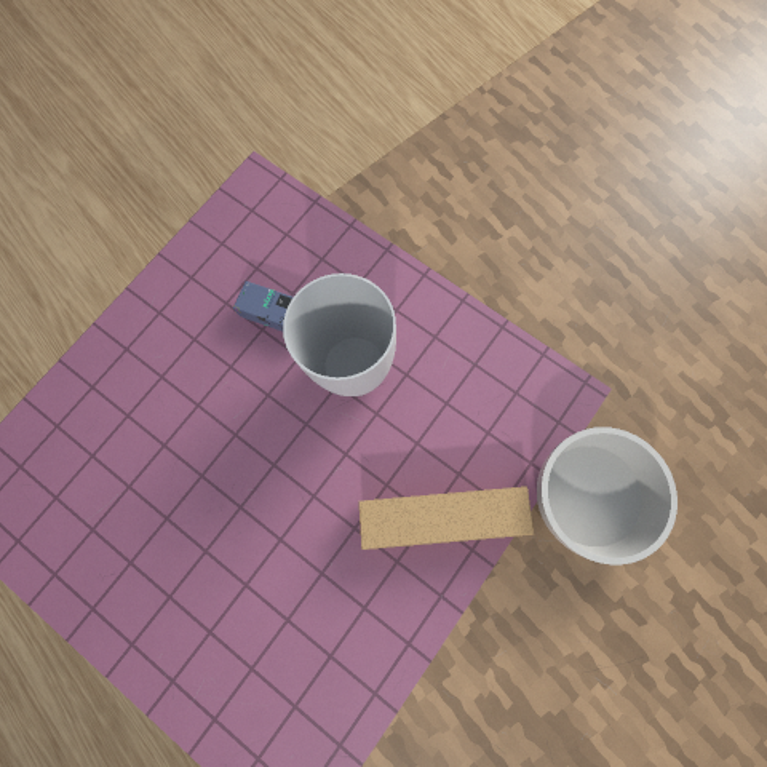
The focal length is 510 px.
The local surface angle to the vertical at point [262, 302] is 90 deg.
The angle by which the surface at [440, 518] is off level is 0 deg.
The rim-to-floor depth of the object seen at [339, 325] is 10.0cm.
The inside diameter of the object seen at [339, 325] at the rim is 7.5cm.
